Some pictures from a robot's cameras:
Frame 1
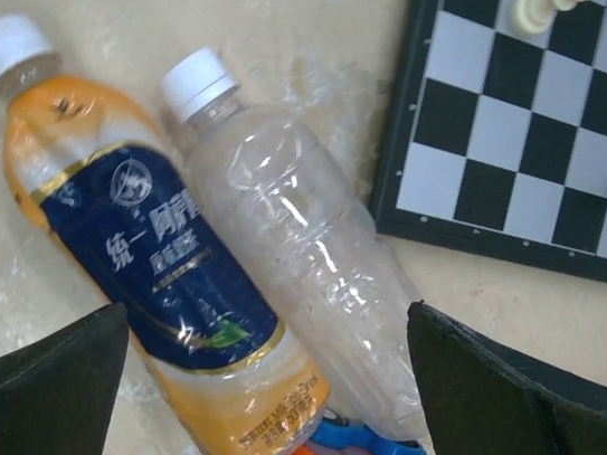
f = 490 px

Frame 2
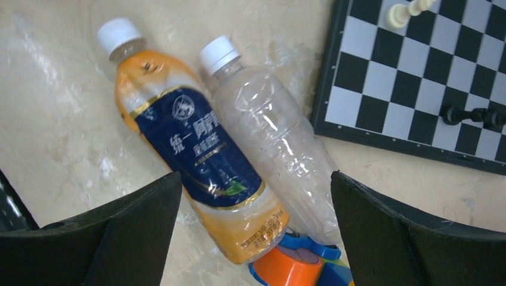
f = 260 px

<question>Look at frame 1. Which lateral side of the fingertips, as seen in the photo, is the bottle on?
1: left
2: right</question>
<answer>1</answer>
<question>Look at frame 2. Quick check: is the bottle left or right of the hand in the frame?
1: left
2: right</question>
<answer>1</answer>
